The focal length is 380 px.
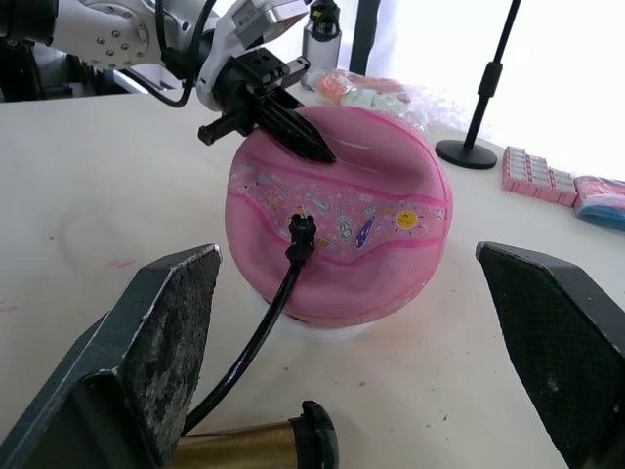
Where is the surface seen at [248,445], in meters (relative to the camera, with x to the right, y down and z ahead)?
(-0.031, 0.106, 0.188)

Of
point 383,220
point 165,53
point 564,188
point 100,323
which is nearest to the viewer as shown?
point 100,323

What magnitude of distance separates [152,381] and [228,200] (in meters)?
0.25

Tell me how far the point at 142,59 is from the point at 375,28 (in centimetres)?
81.4

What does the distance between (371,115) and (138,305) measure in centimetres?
22.7

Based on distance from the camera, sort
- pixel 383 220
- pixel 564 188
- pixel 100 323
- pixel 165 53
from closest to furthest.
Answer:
pixel 100 323 → pixel 383 220 → pixel 165 53 → pixel 564 188

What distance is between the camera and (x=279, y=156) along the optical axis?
1.019 ft

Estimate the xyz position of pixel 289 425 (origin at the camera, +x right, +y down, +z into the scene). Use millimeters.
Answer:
(-12, 102, 199)

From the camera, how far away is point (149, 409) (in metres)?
0.06

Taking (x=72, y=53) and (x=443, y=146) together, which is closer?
(x=72, y=53)

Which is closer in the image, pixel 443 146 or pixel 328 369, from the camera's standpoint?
pixel 328 369

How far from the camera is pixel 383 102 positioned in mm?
676

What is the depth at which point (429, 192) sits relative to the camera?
232mm

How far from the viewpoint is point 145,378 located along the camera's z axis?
0.202 feet

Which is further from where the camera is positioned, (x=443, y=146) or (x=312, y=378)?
(x=443, y=146)

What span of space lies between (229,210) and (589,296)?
0.26 meters

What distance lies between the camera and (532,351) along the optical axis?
7.9 cm

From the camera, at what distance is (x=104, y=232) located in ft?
1.21

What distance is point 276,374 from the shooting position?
0.847ft

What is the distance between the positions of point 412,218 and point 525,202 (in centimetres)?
37.0

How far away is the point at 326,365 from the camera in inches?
10.54

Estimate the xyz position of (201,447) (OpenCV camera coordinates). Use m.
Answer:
(-0.054, 0.105, 0.184)

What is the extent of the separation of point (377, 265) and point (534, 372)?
153mm
